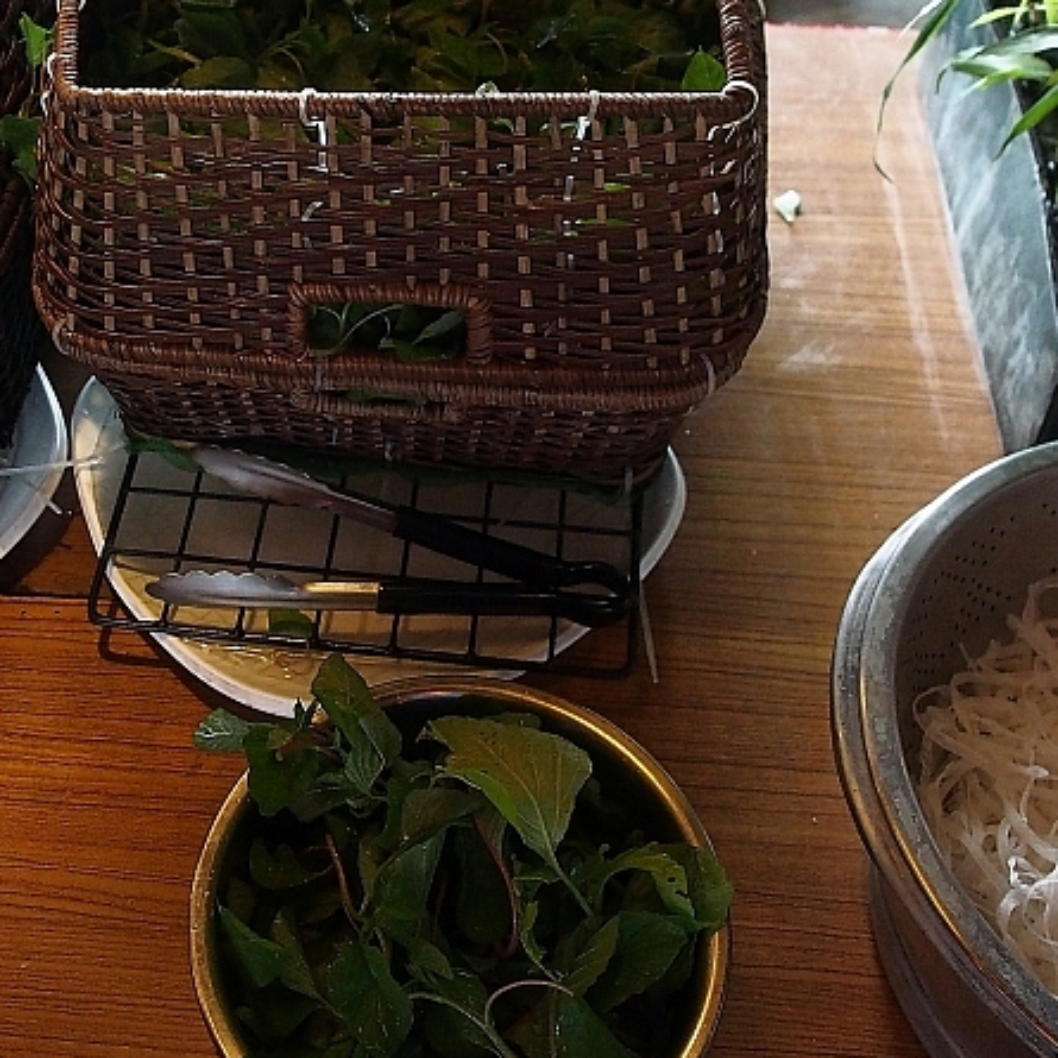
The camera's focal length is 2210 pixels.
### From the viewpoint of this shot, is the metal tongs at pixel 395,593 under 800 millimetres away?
no

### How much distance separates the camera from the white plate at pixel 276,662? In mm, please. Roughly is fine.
Estimated at 1139 millimetres.

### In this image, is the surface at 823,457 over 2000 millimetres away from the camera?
no

